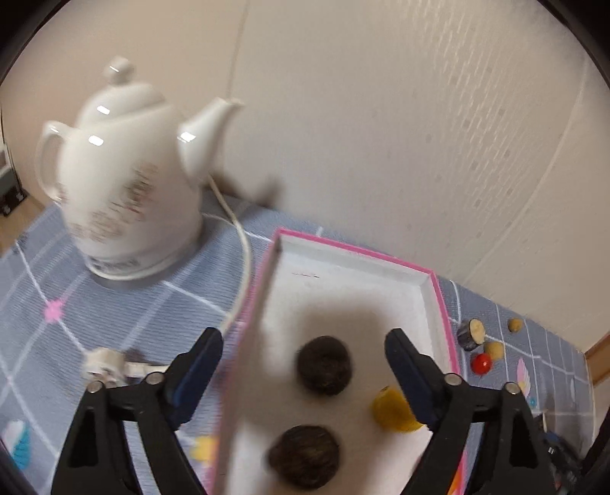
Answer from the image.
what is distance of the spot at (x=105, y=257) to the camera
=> Depth: 14.4 centimeters.
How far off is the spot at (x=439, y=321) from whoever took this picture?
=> Depth: 21.0 centimeters.
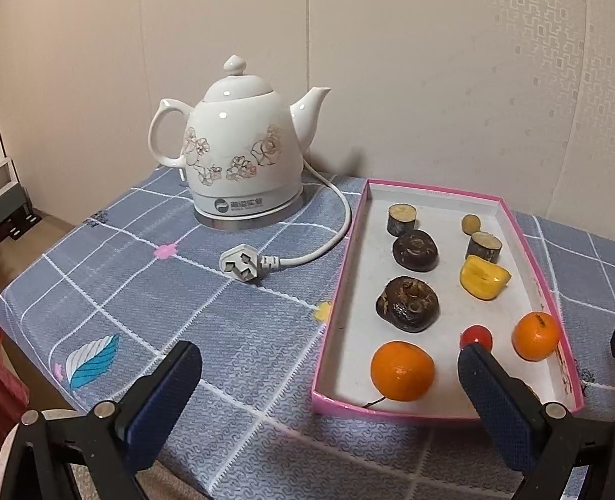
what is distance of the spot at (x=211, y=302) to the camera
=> Depth: 26.9 centimeters.
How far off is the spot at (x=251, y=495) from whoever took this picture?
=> Depth: 13.7 centimeters.
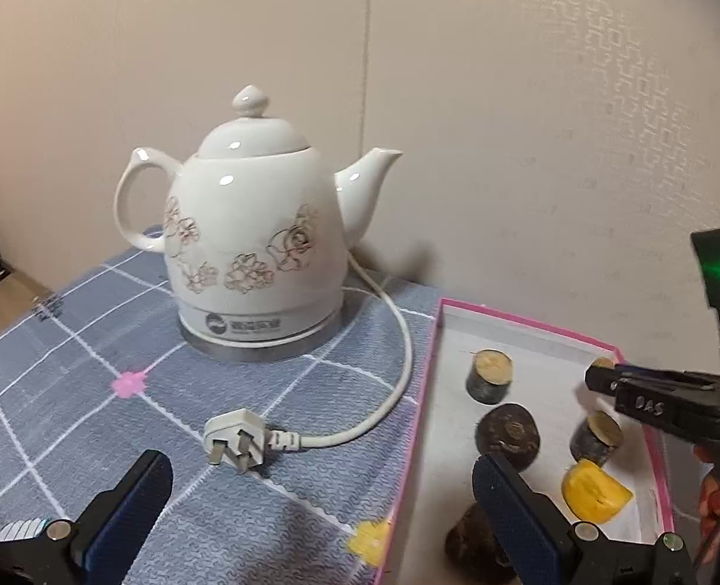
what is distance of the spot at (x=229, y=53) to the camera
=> Depth: 34.7 centimeters.
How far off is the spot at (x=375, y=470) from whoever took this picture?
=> Depth: 19.6 centimeters.
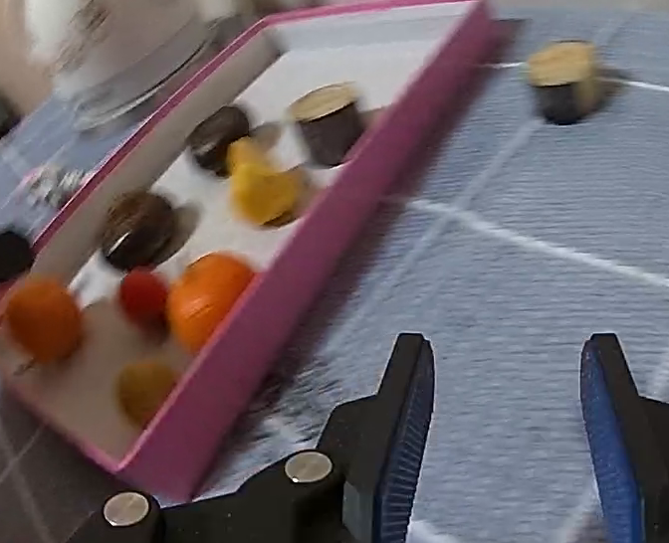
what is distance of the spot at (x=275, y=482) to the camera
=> Depth: 8.3 centimeters.
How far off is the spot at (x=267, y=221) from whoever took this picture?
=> Depth: 28.3 centimeters.
